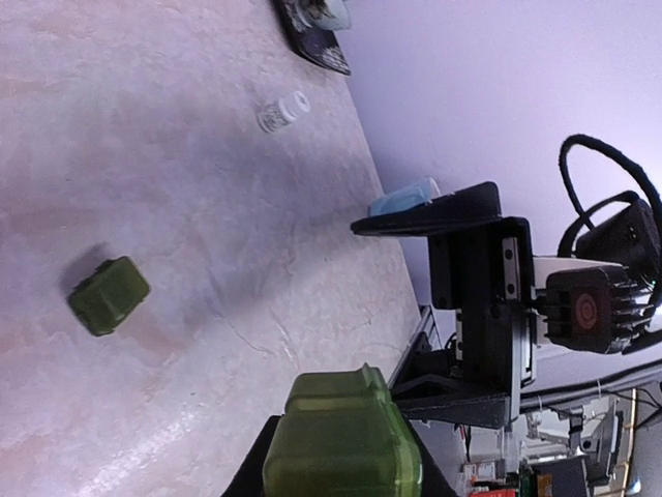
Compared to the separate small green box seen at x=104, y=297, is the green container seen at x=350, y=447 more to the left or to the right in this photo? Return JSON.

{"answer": "right"}

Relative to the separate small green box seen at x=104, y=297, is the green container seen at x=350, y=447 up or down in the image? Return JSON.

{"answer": "down"}

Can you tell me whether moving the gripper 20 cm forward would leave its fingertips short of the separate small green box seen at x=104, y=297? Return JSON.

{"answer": false}

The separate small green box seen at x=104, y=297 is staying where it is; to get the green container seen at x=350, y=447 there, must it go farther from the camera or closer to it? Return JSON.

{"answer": "farther"}

